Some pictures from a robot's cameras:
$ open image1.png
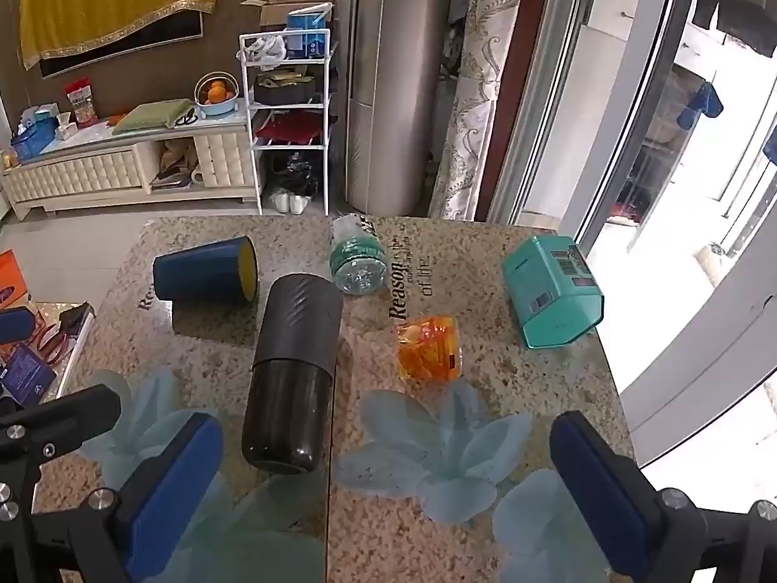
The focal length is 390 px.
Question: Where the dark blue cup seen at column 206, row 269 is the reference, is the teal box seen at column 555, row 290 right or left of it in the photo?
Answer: right

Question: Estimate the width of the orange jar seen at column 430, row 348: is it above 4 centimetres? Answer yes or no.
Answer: yes

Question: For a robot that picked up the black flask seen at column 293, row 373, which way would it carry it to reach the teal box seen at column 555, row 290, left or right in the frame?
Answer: right

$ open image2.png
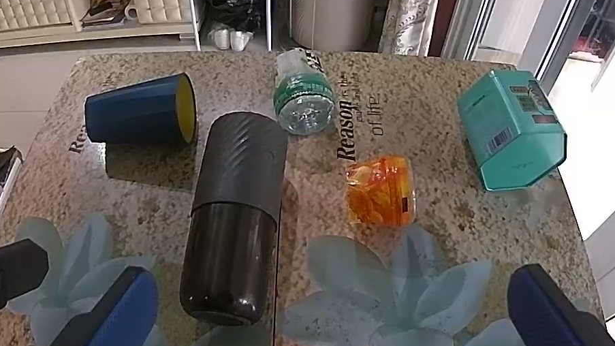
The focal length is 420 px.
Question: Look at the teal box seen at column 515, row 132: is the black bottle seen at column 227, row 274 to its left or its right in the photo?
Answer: left

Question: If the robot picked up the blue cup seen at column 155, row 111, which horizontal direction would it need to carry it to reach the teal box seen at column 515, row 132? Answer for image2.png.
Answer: right

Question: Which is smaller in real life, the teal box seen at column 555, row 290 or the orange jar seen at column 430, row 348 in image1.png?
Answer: the orange jar

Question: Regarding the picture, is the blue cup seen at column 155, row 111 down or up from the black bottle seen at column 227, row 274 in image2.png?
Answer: up

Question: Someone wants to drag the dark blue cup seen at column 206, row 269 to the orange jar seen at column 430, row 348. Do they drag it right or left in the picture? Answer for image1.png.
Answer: right

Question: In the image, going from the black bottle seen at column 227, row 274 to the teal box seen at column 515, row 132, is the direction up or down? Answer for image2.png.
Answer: up

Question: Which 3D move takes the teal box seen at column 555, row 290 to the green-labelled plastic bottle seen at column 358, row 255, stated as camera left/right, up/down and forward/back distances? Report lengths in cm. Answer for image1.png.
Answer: left: 19.9 centimetres, up: 3.9 centimetres and forward: 5.3 centimetres

